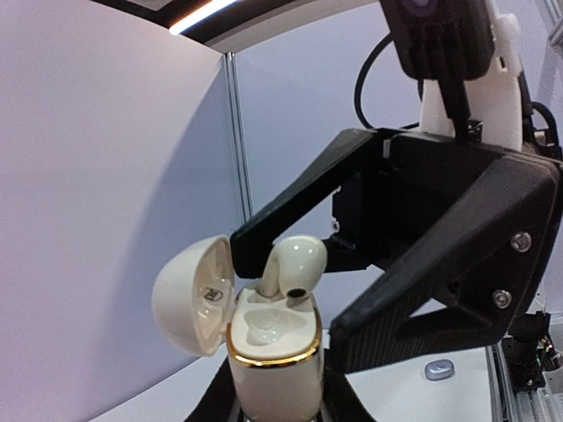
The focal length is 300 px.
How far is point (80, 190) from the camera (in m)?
0.52
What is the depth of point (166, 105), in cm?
73.0
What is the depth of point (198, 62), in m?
0.84
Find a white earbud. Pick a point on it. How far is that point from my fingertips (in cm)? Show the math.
Where the fingertips would meet: at (280, 361), depth ≈ 9.3 cm
White earbud: at (296, 264), depth ≈ 8.2 cm
Ahead = object depth - fingertip depth = 8.2 - 9.3 = -1.1 cm
Right of the fingertips ≈ 0.4 cm
Down from the fingertips ≈ -3.7 cm
Straight-line distance = sqrt(ahead^2 + right^2 + down^2) = sqrt((-1.1)^2 + 0.4^2 + (-3.7)^2) = 3.9 cm
